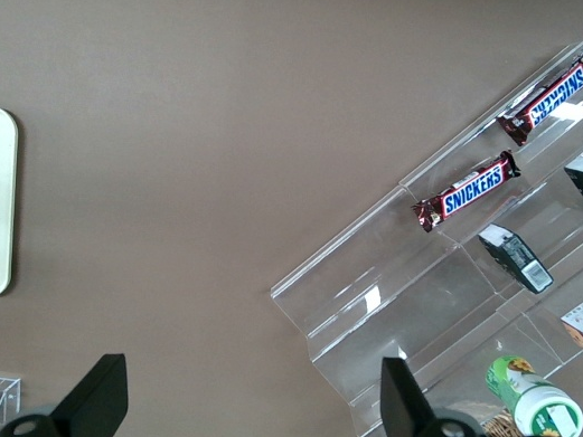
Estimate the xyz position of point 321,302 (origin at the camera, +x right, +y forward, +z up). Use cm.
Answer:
(4.2, 61.4, -11.5)

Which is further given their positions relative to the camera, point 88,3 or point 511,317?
point 511,317

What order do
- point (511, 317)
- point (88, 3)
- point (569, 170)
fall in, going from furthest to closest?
1. point (511, 317)
2. point (88, 3)
3. point (569, 170)

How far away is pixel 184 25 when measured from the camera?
562mm

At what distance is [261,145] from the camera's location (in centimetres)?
58.8

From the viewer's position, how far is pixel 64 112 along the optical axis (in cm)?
58.4

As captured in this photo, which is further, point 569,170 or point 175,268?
point 175,268

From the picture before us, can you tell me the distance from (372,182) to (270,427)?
381 millimetres

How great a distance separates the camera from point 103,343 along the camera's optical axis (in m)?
0.637

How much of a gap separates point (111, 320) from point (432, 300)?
1.470 feet

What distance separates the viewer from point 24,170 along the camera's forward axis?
1.958 ft

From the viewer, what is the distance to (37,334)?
0.633m

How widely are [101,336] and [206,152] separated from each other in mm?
301

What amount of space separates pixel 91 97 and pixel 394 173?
41.3 centimetres

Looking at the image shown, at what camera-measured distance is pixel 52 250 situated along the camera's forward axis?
61.4 cm

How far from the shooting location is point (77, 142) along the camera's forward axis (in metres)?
0.591

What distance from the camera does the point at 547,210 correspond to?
596 mm

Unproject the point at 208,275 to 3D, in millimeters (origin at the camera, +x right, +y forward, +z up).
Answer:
(-114, 616, -79)

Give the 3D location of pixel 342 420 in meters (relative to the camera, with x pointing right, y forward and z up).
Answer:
(0.074, 0.652, -0.292)

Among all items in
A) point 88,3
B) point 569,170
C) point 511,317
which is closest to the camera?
point 569,170

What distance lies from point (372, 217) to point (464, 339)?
0.213 m

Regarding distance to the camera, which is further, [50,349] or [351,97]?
[50,349]

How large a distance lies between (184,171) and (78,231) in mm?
167
